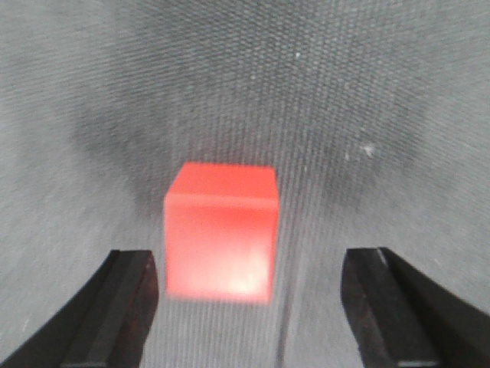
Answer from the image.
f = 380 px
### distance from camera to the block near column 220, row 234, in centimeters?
Roughly 10.5 centimeters from the viewpoint.

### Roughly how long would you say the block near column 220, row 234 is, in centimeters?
Approximately 4.4 centimeters.

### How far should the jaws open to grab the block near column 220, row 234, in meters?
Looks like 0.031 meters.

